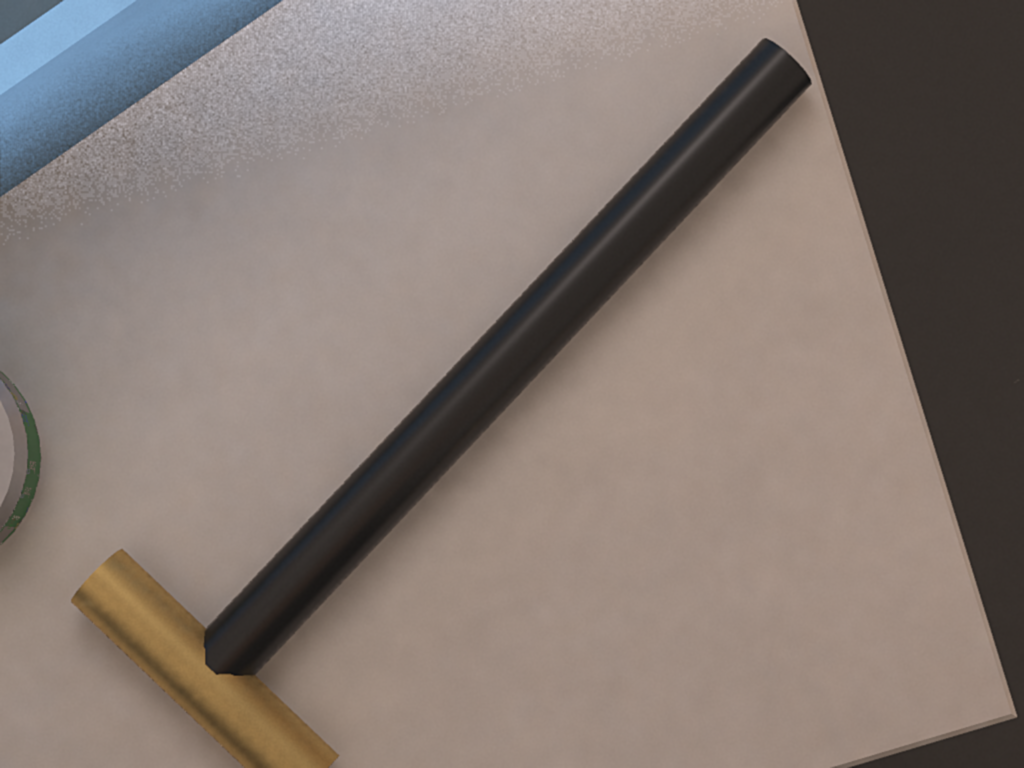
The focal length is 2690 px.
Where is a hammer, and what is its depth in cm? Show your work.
Location: (424, 441)
Endpoints: (178, 704), (794, 59)
Size in pixels = sqrt((794 - 178)^2 + (704 - 59)^2) = 892 px
Actual size ≈ 32.5 cm
Depth = focal length * actual size / size in pixels = 2690 * 32.5 / 892 = 98.0 cm
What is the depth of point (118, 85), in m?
0.974
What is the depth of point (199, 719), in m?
0.974
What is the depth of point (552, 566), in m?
0.997
